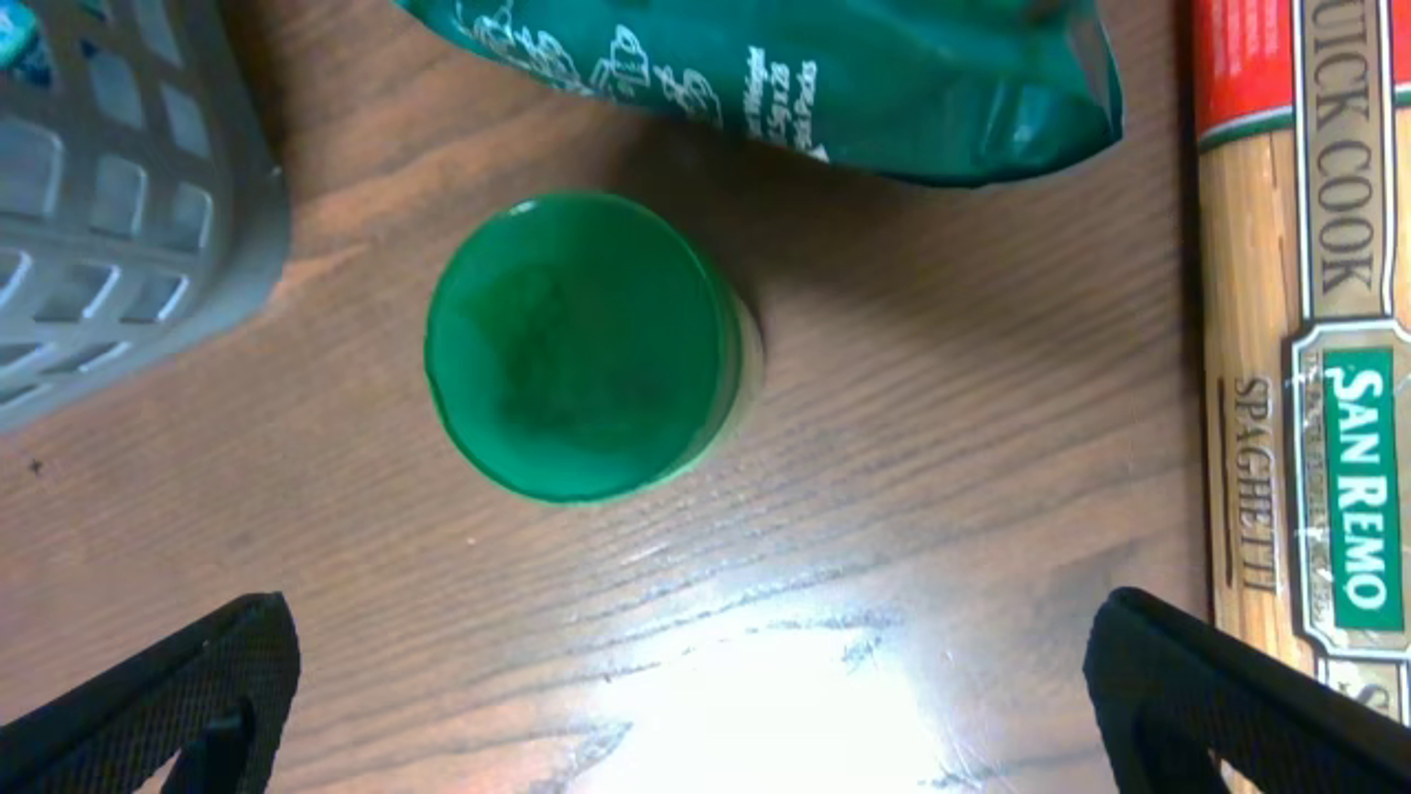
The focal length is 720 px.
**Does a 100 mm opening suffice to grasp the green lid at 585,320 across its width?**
yes

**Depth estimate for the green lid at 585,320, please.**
roughly 5.8 in

